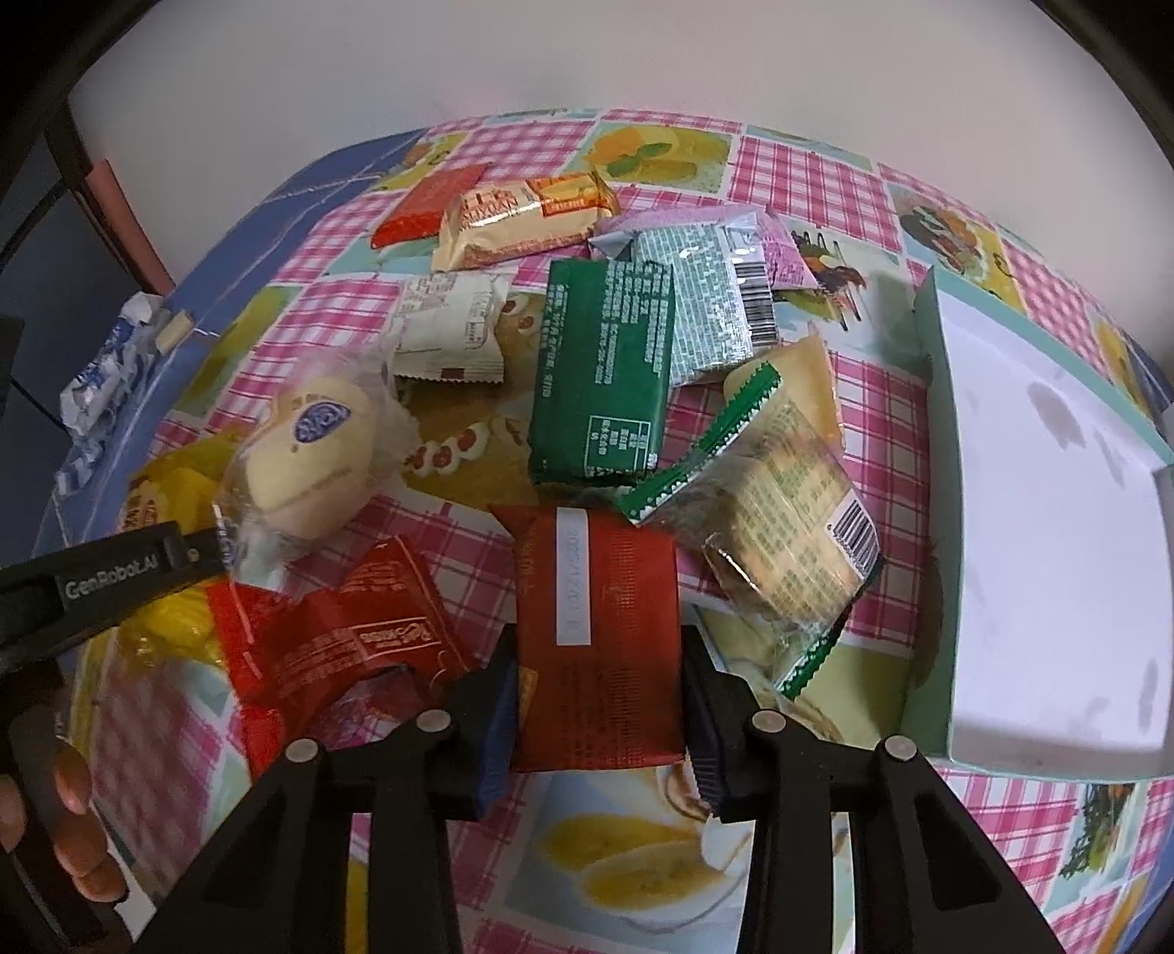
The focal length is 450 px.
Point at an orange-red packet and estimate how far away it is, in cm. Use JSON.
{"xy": [596, 581], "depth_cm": 10.7}
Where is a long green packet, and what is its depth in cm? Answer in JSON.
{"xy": [760, 494], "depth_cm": 10.7}
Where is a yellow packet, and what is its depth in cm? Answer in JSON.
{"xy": [491, 223], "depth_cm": 17.9}
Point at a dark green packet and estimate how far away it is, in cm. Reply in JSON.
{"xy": [605, 352], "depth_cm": 12.7}
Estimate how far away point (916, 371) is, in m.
0.166
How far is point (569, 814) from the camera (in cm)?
11.1
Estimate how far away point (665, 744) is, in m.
0.092
